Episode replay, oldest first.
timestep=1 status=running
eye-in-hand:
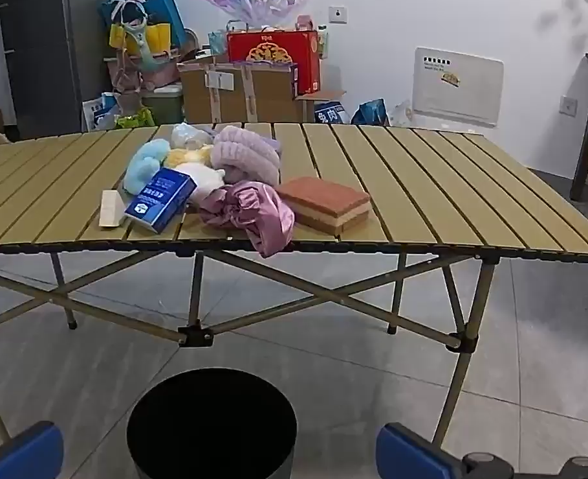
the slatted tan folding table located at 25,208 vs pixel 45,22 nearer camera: The slatted tan folding table located at 25,208.
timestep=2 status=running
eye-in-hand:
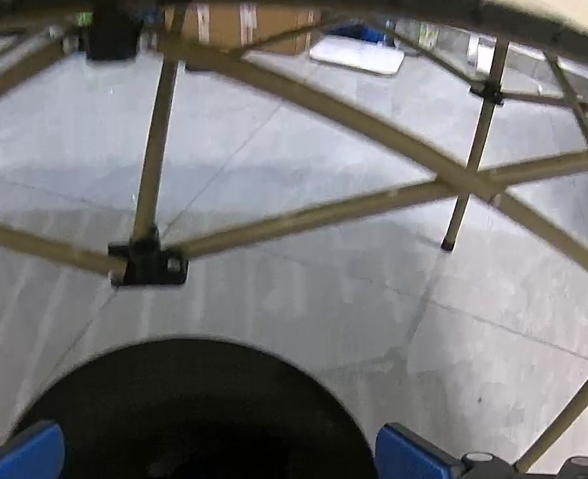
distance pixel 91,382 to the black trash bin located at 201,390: 0.08 m.
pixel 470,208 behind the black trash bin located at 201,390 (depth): 0.63 m.
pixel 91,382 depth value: 0.28 m.
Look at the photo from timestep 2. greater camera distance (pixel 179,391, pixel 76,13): Pixel 179,391.
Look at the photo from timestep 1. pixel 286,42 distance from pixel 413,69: 0.69 m.
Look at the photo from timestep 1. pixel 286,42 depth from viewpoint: 1.95 m.
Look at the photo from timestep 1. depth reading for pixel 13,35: 2.20 m.
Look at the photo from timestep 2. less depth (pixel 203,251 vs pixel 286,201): Pixel 203,251.
